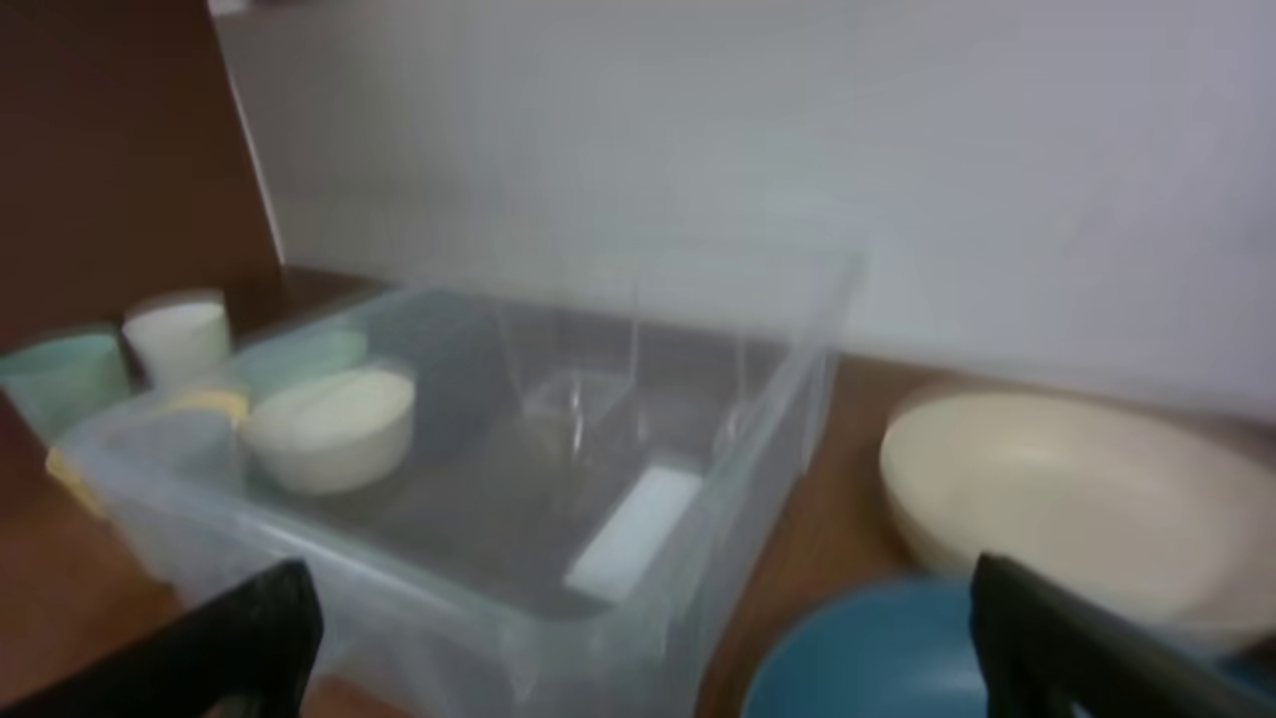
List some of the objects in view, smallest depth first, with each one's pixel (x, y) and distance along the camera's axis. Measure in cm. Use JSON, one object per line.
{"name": "blue bowl", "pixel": [902, 649], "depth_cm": 27.2}
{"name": "white bowl", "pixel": [1163, 525], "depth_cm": 36.1}
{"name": "white rectangular block", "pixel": [615, 561], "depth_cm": 36.2}
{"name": "white bowl", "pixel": [341, 431], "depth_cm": 38.2}
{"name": "clear plastic container", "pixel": [609, 443], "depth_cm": 47.0}
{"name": "green cup", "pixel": [62, 381], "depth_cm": 47.6}
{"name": "white cup", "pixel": [178, 340], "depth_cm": 54.2}

